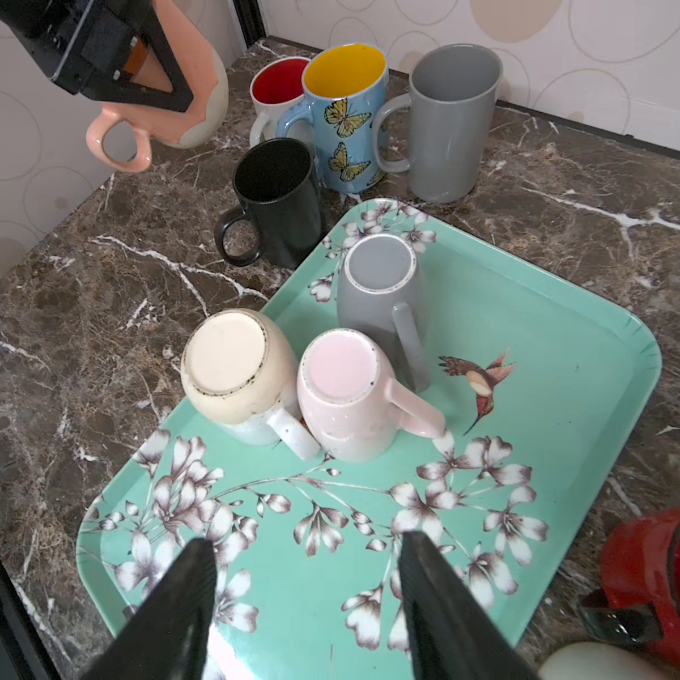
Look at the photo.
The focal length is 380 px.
Left/right offset of the grey mug at (382, 281) with respect to the end effector? -> right: 0.052 m
Left/right offset of the cream mug at (238, 364) with respect to the end effector? -> left: 0.051 m
Along the line the hand is pointing, how far ahead of the fingertips does the grey mug at (382, 281) lie? -> 0.199 m
What depth does the camera see the cream mug at (238, 364) at? -> 0.277 m
